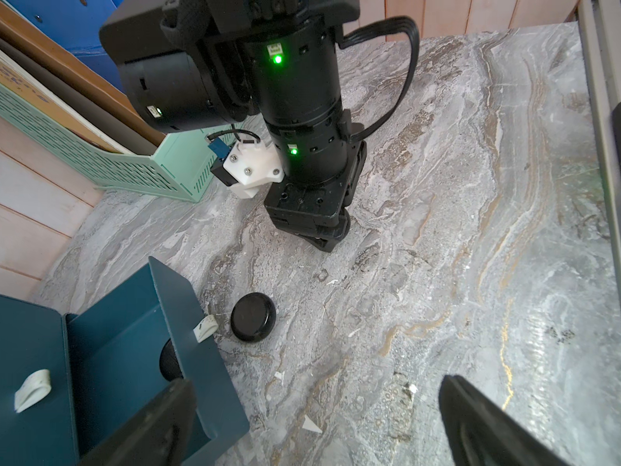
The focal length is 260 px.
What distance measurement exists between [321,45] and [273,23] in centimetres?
2.4

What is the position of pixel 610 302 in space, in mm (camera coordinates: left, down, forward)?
(-243, 53, 204)

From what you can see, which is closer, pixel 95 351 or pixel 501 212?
pixel 501 212

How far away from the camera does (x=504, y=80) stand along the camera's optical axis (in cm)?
33.7

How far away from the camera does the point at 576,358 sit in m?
0.19

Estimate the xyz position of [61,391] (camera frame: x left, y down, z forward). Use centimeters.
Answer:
(20.1, 12.0, 21.3)

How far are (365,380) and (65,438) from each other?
0.23 m

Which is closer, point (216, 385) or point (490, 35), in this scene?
point (216, 385)

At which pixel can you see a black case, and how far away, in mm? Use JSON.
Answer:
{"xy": [253, 317], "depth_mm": 264}

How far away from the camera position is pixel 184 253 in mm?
355

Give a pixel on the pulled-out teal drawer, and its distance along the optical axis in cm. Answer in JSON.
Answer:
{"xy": [120, 343], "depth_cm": 30.7}

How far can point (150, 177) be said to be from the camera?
0.38 meters

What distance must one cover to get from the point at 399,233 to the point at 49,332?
344mm

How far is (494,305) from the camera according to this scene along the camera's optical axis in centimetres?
22.6

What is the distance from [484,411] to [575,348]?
8.17 inches

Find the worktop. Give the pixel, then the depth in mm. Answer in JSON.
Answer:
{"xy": [454, 242], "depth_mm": 261}

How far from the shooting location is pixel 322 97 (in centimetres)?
15.1

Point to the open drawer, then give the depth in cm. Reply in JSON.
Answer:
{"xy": [186, 306], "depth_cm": 27.6}

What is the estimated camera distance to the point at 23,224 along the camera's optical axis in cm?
42.7

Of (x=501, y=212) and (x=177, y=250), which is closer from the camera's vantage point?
(x=501, y=212)

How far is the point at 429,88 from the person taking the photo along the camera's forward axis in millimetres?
369
